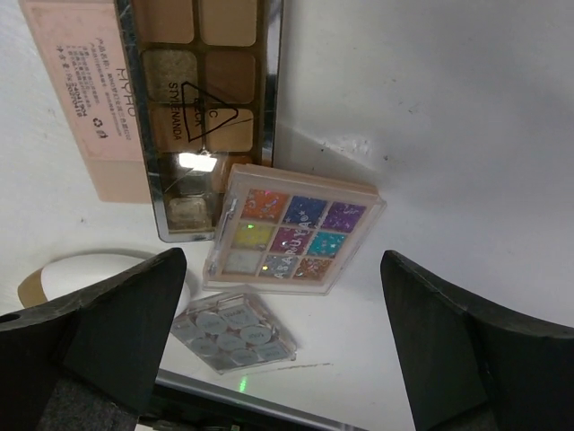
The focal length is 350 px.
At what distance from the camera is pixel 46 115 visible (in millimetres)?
153

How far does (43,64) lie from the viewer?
130 mm

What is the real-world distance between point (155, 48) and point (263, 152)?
2.09 inches

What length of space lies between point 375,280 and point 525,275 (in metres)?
0.081

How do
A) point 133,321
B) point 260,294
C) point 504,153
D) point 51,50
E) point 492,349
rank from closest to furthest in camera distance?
point 492,349, point 133,321, point 51,50, point 504,153, point 260,294

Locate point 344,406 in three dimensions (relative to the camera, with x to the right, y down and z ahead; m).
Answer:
(0.044, 0.169, 0.305)

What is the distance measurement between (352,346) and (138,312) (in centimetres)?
17.5

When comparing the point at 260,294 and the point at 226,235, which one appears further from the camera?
the point at 260,294

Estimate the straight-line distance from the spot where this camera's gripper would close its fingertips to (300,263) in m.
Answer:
0.031

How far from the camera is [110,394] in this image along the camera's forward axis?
0.303 ft

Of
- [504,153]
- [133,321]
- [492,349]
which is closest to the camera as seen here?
[492,349]

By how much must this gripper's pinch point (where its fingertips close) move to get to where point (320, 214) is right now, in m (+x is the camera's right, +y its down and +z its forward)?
(0.017, -0.019, 0.010)

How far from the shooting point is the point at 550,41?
122 millimetres

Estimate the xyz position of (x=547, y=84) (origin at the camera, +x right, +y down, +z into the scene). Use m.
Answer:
(0.095, -0.048, 0.130)

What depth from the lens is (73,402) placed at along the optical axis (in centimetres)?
7.8

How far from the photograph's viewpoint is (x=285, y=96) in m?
0.140

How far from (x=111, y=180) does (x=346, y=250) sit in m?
0.116

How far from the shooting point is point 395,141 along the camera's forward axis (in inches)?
5.86

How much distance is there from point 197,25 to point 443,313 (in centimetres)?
11.4

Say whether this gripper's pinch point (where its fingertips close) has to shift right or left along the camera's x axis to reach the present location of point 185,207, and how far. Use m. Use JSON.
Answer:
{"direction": "left", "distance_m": 0.043}

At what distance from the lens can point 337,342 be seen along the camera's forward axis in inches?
9.61

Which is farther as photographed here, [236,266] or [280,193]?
[236,266]

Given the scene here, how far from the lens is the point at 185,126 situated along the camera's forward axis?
5.26 inches

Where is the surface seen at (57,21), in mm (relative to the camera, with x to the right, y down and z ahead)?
(-82, -66, 120)

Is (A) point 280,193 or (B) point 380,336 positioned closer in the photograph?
(A) point 280,193

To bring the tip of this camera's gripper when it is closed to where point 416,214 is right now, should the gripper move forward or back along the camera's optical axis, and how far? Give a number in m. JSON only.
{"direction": "forward", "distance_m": 0.023}

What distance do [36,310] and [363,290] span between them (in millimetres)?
163
